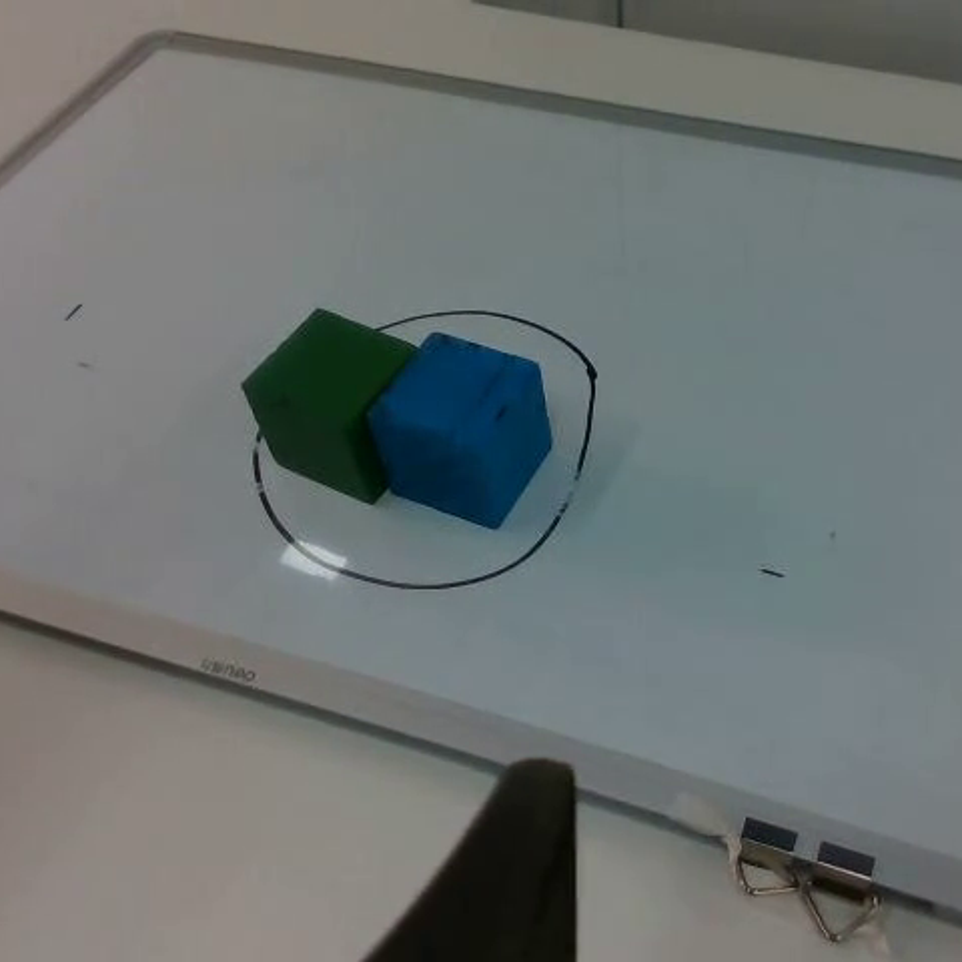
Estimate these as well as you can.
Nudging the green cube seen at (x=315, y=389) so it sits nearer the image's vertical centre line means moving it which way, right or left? right
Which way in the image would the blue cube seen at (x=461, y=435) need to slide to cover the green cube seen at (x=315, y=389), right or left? left
